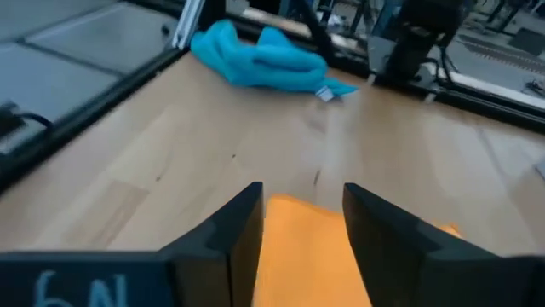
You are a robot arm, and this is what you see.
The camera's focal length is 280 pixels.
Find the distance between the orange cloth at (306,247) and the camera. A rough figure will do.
About 9 in.

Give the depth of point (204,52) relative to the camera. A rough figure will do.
Depth: 16 in.

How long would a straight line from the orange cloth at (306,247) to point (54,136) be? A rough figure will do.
Somewhere around 10 in.

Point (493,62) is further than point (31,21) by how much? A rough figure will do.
Looks like 66 in.

